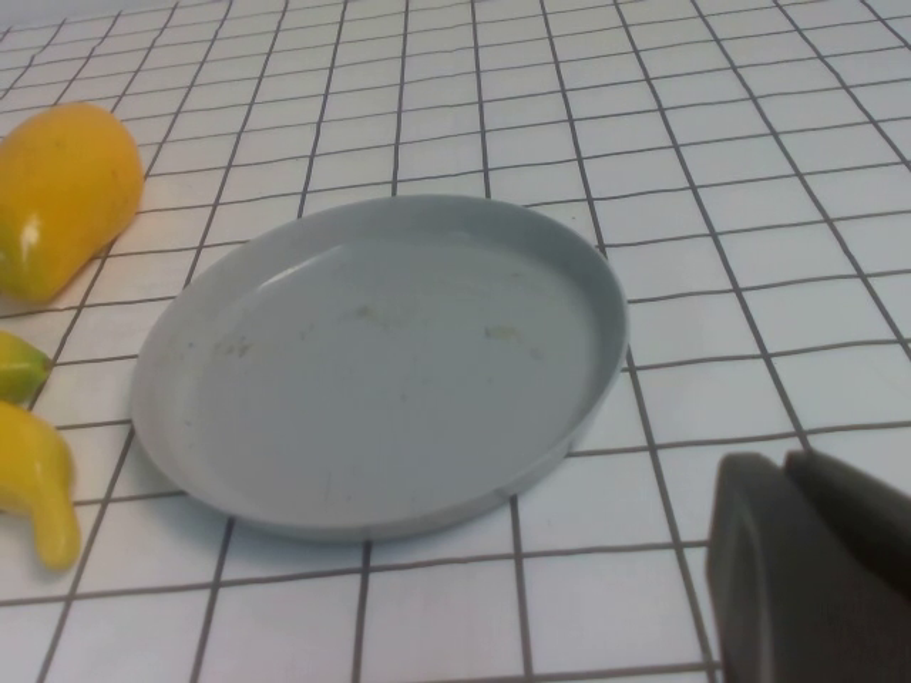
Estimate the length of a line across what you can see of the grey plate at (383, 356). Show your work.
Actual span ~ 19.8 cm
Edge pixels: (136, 431), (626, 308)
Apparent span = sqrt((626 - 136)**2 + (431 - 308)**2) = 505 px
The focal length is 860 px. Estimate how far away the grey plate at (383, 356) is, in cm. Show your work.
Distance = focal length * actual span / apparent span = 860 * 19.8 / 505 = 33.7 cm
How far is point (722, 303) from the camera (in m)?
0.38
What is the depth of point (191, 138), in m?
0.57
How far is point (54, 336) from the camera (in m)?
0.42
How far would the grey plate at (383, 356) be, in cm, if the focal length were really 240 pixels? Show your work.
Distance = focal length * actual span / apparent span = 240 * 19.8 / 505 = 9.4 cm
